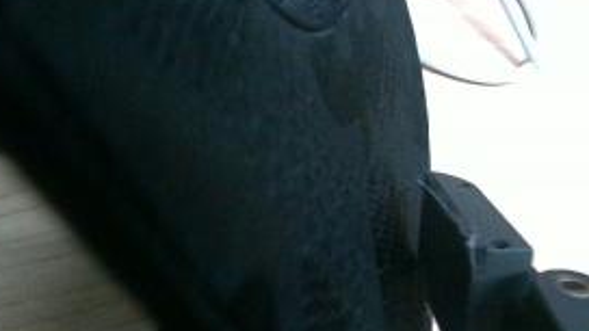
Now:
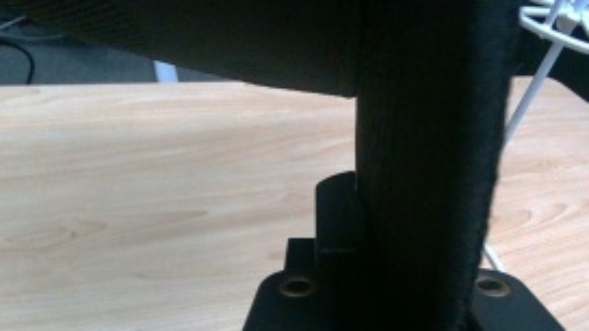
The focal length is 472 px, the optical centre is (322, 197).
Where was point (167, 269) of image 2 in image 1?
out of view
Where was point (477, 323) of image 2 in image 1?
on the gripper
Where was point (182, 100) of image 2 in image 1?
out of view
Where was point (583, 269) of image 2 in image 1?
out of view
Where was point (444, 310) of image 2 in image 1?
on the gripper
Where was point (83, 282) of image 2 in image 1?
out of view
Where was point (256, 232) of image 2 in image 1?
out of view
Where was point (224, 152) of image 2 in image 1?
out of view
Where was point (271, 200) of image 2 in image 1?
out of view
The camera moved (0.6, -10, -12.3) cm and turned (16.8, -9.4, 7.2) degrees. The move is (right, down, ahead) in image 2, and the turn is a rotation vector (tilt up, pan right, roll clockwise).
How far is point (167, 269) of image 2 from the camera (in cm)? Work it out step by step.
Match in image 1: out of view, so can't triangulate
Estimated depth ≈ 31.4 cm
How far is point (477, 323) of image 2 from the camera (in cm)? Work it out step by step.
Match in image 1: it moves with the camera, so can't triangulate
Estimated depth ≈ 6.9 cm
